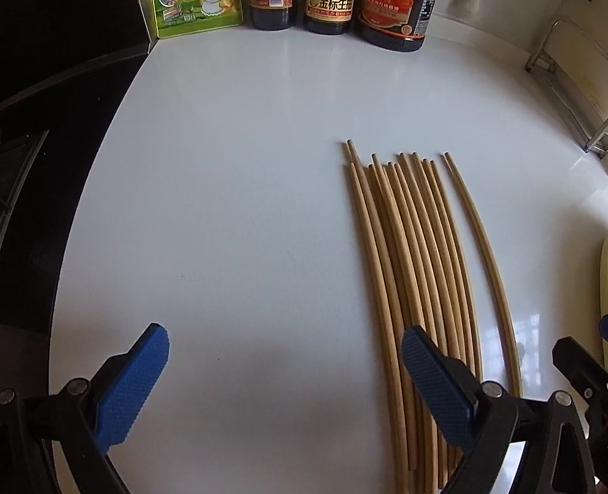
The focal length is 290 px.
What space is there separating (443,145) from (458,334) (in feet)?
0.56

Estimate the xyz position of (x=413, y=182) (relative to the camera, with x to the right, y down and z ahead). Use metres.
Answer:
(0.085, -0.050, 0.210)

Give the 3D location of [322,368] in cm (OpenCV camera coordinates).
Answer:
(1.1, 6.9, 15.7)

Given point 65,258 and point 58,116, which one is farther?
point 58,116

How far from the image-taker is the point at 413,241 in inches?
7.45

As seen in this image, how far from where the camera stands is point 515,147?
255 mm

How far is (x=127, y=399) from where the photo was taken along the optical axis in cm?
7.0

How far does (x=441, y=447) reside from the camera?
0.440 ft

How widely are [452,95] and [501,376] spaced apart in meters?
0.30

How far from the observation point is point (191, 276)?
0.17 metres

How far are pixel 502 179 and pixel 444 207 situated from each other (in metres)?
0.10

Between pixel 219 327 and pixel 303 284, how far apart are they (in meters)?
0.06

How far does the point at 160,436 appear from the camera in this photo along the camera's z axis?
0.13m

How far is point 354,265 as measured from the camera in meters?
0.18

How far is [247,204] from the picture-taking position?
0.645 ft

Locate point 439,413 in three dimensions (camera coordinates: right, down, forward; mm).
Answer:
(46, 55, 78)

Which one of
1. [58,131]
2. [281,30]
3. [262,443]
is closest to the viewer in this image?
[262,443]

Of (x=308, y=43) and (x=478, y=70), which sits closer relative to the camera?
(x=308, y=43)

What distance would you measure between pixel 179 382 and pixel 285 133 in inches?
7.81

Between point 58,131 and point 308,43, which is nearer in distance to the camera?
point 58,131

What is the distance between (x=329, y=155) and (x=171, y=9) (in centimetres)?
32.8

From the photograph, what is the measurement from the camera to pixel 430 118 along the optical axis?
253 mm

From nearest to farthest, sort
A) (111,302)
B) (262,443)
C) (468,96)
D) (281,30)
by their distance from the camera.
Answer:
1. (262,443)
2. (111,302)
3. (468,96)
4. (281,30)
